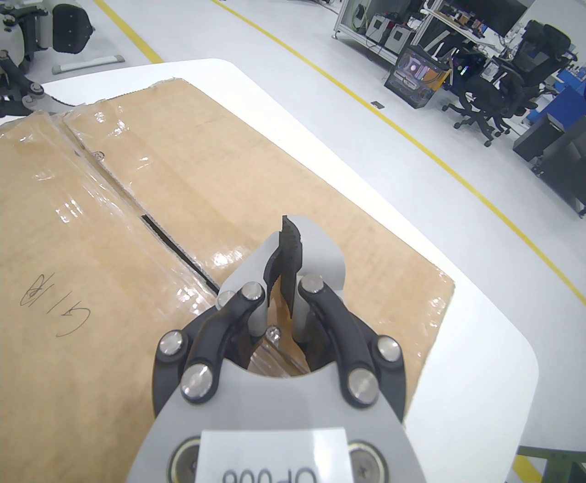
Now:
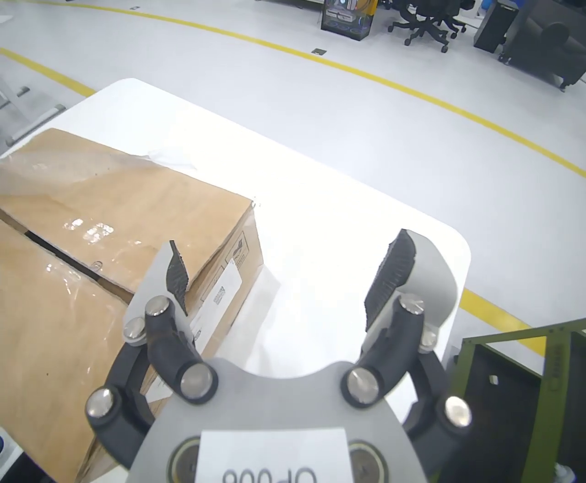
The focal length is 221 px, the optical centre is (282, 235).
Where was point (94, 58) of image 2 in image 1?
[169, 28]
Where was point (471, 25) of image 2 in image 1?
[514, 130]
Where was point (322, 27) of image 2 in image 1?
[385, 84]
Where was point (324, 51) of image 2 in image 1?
[382, 106]
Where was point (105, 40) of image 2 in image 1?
[185, 17]
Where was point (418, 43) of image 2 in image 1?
[465, 130]
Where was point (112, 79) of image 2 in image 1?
[181, 54]
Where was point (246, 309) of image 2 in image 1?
hidden
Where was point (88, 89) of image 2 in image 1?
[156, 55]
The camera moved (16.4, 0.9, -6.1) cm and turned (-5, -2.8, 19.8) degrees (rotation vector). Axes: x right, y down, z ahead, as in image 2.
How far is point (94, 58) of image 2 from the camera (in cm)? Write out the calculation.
Same point in image 1: (169, 28)
Lens distortion: too large to triangulate
Estimated depth ≈ 191.0 cm
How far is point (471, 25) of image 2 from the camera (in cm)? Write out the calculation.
Same point in image 1: (514, 130)
Lens distortion: too large to triangulate
Estimated depth ≈ 250.9 cm
